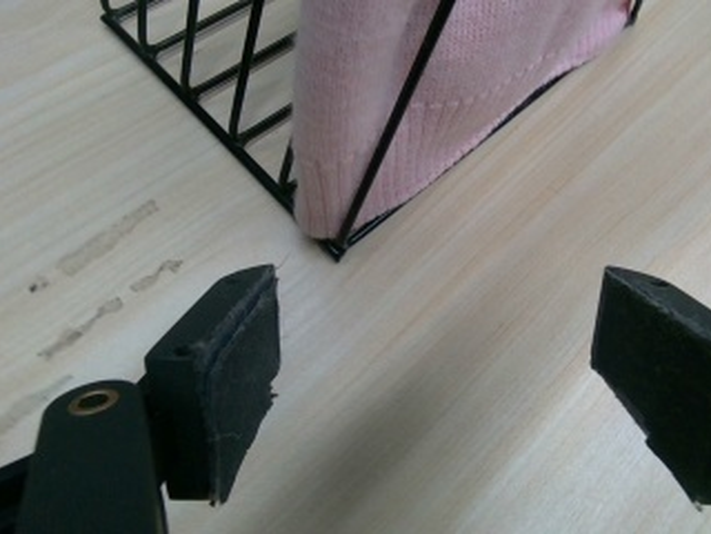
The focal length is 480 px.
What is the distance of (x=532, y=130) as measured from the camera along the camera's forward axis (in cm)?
20.0

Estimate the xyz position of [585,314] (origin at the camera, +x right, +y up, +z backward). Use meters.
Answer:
(0.082, -0.017, -0.166)

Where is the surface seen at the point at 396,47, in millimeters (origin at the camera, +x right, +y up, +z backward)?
(10, 54, -119)

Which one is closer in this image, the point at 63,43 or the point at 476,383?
the point at 476,383

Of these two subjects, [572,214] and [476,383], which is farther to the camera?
[572,214]

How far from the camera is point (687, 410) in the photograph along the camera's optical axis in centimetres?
7.1

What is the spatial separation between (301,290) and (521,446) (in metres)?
0.090

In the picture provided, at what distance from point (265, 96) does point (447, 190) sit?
0.289ft

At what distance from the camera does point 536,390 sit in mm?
156

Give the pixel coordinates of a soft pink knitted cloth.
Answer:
(414, 92)

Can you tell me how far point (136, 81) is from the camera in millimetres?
214

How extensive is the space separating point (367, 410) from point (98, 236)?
116 millimetres

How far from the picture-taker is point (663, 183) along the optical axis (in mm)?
187

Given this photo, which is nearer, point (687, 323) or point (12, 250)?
point (687, 323)

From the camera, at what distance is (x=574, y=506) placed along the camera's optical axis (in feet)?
0.466

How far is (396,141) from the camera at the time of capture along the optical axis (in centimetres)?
15.5

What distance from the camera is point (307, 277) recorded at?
0.175 meters

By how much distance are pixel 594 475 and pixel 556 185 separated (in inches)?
4.23
